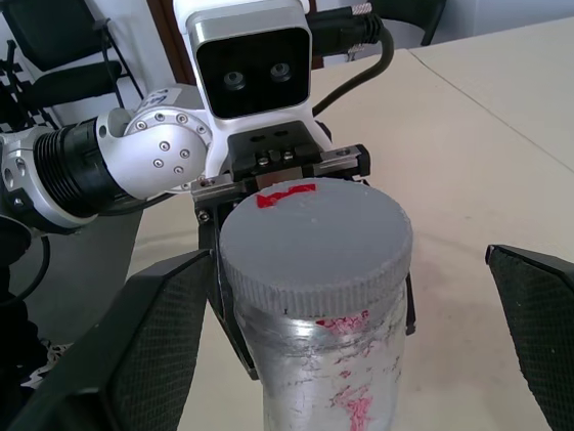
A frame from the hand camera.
> The grey lid seen at (325, 251): how wide?
About 4.3 centimetres.
